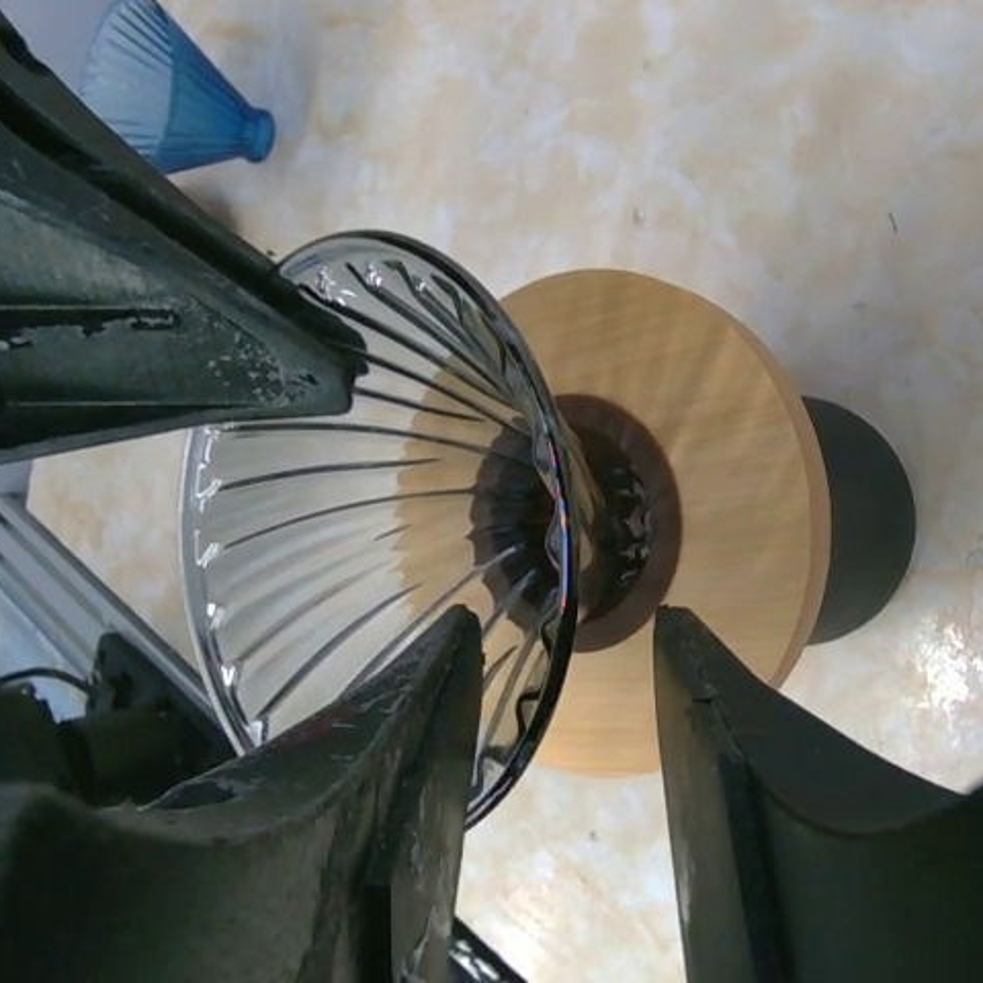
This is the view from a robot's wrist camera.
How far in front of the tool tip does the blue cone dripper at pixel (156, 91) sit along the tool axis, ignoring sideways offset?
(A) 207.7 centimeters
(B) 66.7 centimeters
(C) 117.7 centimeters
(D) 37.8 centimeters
(D) 37.8 centimeters
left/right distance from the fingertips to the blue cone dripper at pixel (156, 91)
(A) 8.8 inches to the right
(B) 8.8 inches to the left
(B) 8.8 inches to the left
